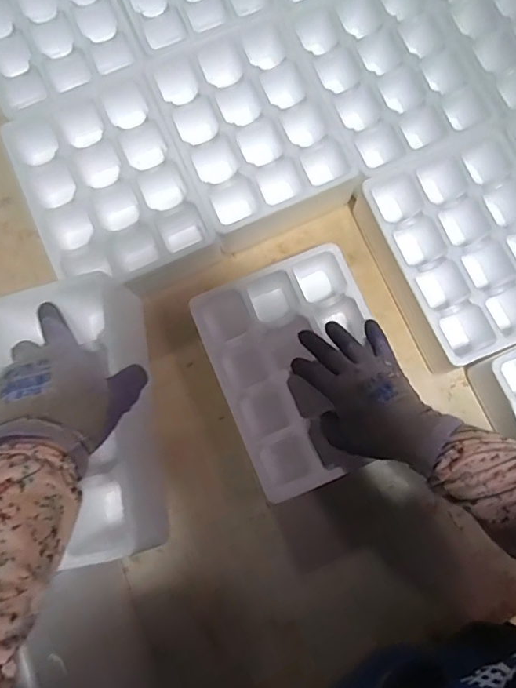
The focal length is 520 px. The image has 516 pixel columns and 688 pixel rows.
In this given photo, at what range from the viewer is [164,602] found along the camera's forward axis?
60.0 cm

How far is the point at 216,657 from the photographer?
23.44 inches

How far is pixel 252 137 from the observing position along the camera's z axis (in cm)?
63.7

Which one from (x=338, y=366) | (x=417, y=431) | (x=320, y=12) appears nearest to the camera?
(x=417, y=431)

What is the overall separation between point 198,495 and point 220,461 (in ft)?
0.155

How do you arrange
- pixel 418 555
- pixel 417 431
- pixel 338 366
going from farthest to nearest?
pixel 418 555 > pixel 338 366 > pixel 417 431

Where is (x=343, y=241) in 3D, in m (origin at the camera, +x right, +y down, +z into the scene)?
(0.113, -0.136, 0.684)

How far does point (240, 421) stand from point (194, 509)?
13.1 centimetres

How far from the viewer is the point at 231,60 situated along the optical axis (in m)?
0.659

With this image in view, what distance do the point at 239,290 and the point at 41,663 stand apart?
0.383 m

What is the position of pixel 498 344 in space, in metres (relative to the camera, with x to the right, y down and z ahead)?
(0.265, 0.000, 0.568)

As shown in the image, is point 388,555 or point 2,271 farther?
point 2,271

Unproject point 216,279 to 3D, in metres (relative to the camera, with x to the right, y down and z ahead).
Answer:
(-0.052, -0.081, 0.655)

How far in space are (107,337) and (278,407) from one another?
0.824ft

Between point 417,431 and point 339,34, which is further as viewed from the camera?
point 339,34

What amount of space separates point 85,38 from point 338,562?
2.392ft

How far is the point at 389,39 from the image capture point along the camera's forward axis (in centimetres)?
66.4

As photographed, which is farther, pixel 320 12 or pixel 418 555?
pixel 320 12

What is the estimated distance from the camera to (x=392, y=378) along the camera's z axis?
51.3 centimetres

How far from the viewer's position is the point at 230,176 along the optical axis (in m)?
0.623

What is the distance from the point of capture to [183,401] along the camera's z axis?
0.633m

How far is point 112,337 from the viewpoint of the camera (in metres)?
0.455

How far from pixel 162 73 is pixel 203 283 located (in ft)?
0.886
